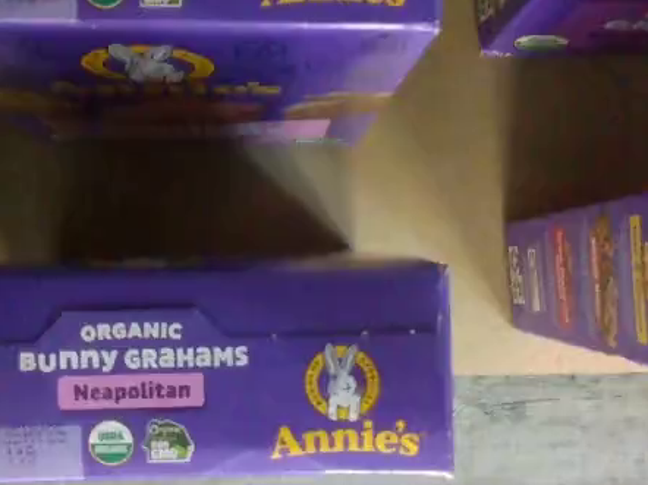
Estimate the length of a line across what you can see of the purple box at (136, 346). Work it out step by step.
Real size ≈ 4.4 cm
Endpoints: (135, 269), (139, 477)
Size in pixels = √((139 − 135)² + (477 − 269)²) = 208 px
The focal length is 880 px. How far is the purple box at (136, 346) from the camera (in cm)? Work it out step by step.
Distance = focal length × real size ÷ size in pixels = 880 × 4.4 ÷ 208 = 18.6 cm
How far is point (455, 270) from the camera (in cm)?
38.6
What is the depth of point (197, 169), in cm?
39.4
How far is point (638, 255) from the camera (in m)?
0.241
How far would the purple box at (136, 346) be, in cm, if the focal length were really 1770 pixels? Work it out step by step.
Distance = focal length × real size ÷ size in pixels = 1770 × 4.4 ÷ 208 = 37.4 cm
